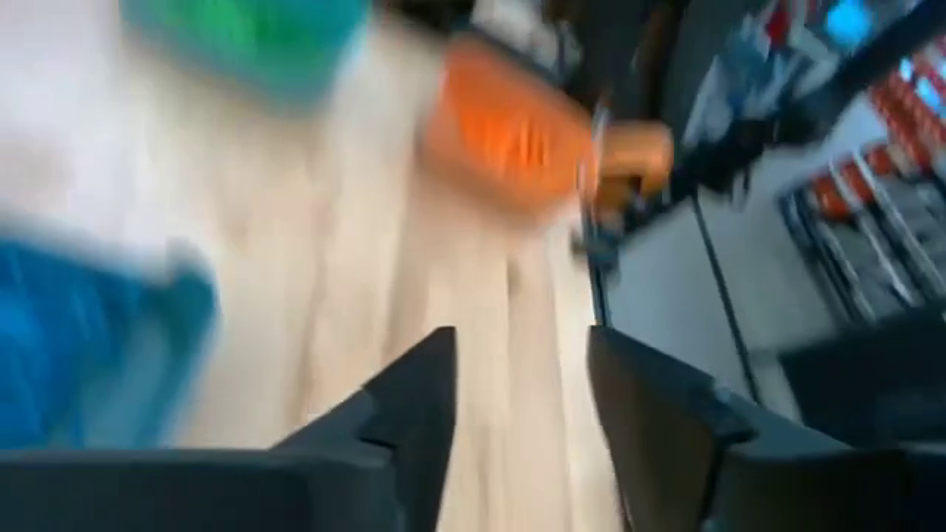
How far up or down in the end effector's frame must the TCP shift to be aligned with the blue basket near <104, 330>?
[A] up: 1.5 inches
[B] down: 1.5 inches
B
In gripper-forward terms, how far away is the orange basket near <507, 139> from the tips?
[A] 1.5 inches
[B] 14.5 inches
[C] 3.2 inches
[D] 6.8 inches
B
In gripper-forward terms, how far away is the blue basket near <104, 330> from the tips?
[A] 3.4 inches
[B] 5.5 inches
A
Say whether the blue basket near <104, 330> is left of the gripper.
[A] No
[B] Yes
B
